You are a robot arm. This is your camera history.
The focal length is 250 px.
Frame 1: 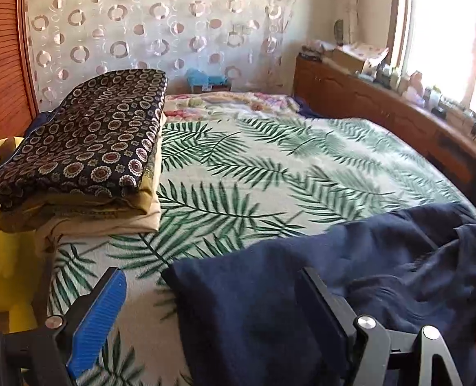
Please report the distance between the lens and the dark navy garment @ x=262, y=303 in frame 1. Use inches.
6.7 in
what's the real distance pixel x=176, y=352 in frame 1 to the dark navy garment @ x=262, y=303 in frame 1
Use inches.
2.8 in
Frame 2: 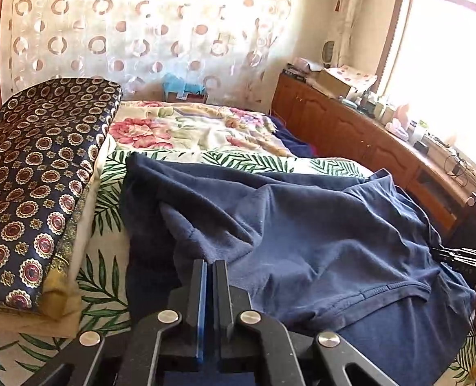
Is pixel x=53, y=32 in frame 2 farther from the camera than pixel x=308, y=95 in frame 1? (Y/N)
N
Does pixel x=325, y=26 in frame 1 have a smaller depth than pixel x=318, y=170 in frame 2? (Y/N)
N
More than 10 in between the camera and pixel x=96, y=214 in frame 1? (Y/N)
N
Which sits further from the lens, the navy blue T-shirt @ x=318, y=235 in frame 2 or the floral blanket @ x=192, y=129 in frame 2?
the floral blanket
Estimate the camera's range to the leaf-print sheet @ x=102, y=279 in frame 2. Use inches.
6.5 in
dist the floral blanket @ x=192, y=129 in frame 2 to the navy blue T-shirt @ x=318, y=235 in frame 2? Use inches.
34.5 in
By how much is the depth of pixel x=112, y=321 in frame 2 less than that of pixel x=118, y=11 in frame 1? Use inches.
46.8 in
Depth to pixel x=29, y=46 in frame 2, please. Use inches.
42.6 in
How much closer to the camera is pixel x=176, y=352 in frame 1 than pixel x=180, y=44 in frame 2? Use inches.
57.7 in
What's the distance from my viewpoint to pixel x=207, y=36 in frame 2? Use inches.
64.5 in
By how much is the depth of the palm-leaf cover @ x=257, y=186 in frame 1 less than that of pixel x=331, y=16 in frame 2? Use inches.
58.8 in
